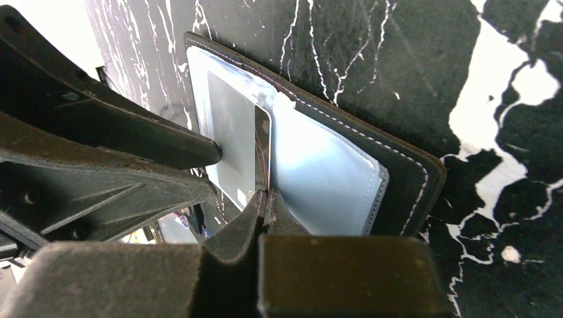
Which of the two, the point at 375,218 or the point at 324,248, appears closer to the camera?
the point at 324,248

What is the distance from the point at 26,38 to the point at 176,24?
8.2 cm

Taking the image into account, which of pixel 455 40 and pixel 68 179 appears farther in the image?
pixel 68 179

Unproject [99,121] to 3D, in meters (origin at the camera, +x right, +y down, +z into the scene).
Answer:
(-0.097, -0.022, 0.152)

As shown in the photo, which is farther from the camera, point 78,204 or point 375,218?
point 78,204

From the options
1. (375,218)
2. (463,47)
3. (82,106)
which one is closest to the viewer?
(463,47)

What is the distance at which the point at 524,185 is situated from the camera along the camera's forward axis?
0.215ft

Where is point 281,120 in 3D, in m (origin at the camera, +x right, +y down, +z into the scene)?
(0.000, -0.017, 0.120)

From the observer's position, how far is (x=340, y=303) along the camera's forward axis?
29mm

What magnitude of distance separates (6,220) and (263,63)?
0.423 ft

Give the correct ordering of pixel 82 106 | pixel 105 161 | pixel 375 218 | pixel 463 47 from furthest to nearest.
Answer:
pixel 82 106 → pixel 105 161 → pixel 375 218 → pixel 463 47

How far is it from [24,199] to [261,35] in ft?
0.412

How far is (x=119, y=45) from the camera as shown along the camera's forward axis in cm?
35.2

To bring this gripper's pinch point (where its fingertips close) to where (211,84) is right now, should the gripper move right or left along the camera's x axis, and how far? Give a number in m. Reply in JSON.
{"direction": "left", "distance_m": 0.031}

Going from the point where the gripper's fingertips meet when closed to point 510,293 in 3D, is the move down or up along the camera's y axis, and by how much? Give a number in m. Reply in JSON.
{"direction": "down", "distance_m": 0.018}

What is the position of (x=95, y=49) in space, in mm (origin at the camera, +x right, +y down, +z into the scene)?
(-341, -207, 522)

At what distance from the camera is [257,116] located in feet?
0.432

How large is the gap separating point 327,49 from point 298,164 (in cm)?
4.6

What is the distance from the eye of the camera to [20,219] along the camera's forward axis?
0.401ft

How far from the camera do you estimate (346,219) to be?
0.108 m

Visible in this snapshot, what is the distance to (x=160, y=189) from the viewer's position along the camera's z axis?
0.469ft

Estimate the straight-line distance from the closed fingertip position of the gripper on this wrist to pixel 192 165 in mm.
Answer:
57

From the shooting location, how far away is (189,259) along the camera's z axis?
3.3 cm

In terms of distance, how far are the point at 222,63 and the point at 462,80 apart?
10.9 cm

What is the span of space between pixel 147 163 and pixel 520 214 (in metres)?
0.139

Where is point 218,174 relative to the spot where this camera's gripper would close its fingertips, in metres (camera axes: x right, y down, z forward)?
(-0.036, -0.009, 0.047)

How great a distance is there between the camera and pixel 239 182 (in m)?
0.172
